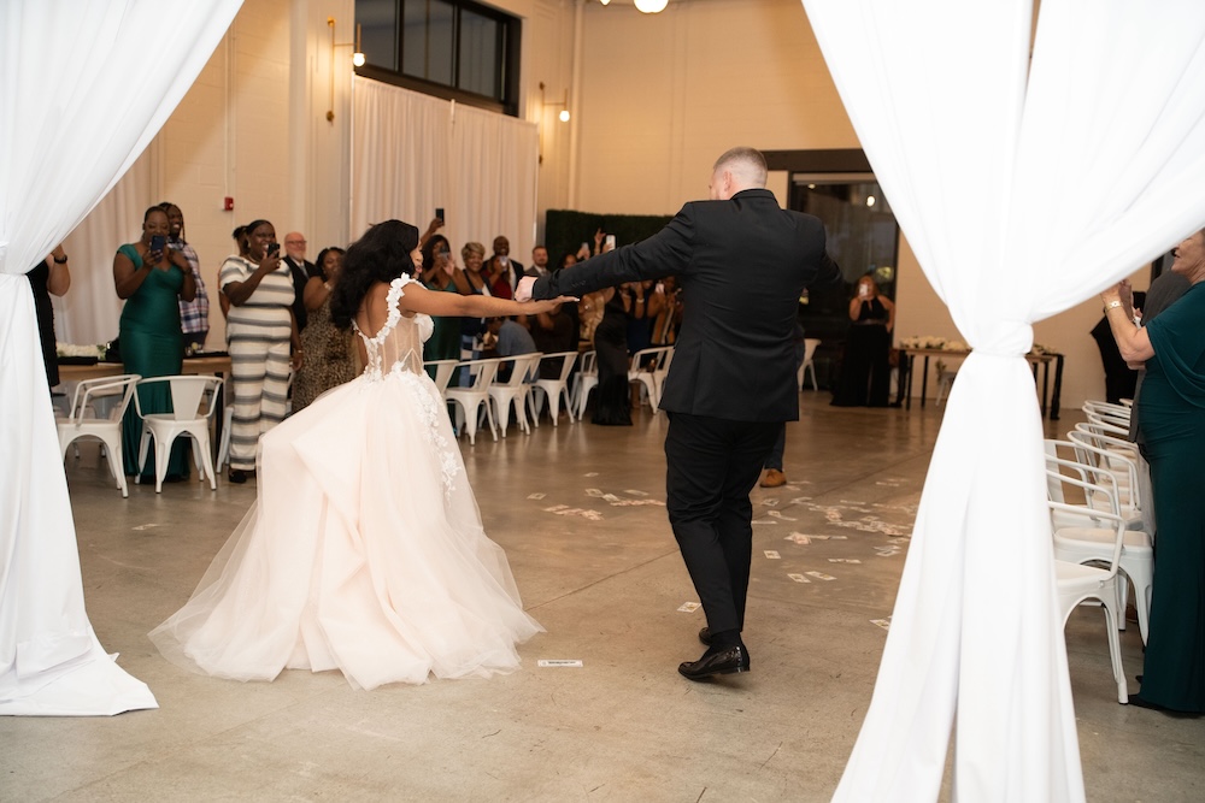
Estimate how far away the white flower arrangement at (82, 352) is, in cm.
747.7
